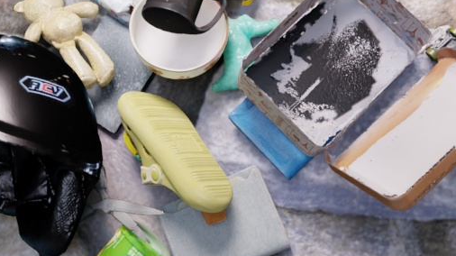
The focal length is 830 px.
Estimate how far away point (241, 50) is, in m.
0.955
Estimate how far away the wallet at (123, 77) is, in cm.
101.3
